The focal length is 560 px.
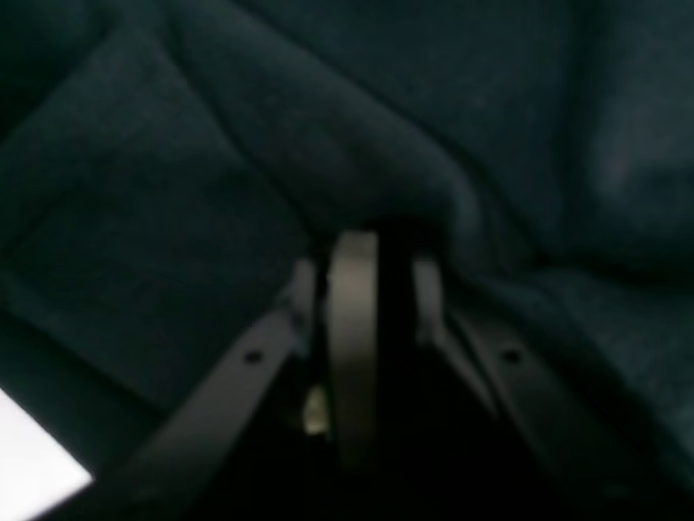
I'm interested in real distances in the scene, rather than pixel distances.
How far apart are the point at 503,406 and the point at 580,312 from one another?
0.031 metres

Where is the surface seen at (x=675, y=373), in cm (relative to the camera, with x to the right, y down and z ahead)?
(5.4, 1.8, 8.7)

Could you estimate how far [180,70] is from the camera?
0.417 feet

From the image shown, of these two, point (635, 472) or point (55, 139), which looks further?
point (55, 139)

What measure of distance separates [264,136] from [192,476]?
0.255 feet

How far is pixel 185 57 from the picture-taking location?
126 mm

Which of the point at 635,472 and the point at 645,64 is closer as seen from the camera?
the point at 635,472

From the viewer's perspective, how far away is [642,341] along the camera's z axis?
89mm

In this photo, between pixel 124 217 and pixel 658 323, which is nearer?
pixel 658 323

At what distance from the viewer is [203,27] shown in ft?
0.406

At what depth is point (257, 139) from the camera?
122 mm

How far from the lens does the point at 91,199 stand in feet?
0.456

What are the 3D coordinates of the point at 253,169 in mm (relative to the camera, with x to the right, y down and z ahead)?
(-20, -19, 123)

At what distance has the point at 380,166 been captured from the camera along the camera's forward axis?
0.109 m

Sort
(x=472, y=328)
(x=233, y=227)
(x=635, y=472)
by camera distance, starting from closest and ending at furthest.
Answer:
(x=635, y=472) → (x=472, y=328) → (x=233, y=227)

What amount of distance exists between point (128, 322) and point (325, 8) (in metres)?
0.082

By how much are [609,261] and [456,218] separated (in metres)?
0.028

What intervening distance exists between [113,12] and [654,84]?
114 mm

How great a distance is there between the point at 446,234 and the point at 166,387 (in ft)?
0.243

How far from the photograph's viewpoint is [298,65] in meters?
0.116

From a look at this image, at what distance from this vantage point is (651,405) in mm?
87

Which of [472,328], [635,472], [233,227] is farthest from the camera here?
[233,227]

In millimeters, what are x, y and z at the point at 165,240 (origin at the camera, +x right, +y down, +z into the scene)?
(-41, -4, 132)
